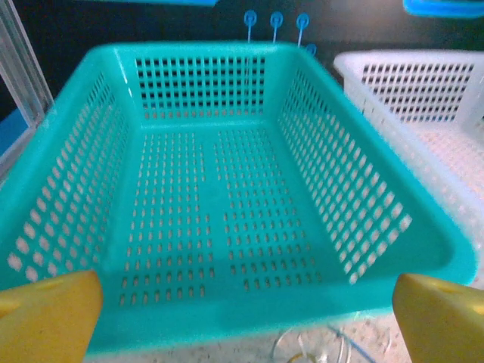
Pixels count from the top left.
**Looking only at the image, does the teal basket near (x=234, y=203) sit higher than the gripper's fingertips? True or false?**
true

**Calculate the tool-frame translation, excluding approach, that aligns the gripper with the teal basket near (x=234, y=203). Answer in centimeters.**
left by 1.2 centimeters, down by 8.9 centimeters

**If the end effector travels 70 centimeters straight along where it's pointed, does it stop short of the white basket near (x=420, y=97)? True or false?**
false

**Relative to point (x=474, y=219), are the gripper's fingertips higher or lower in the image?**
lower

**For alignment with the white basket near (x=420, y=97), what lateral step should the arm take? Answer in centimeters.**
right by 24.8 centimeters

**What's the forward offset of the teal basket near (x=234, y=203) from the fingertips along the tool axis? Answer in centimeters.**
19.7 centimeters

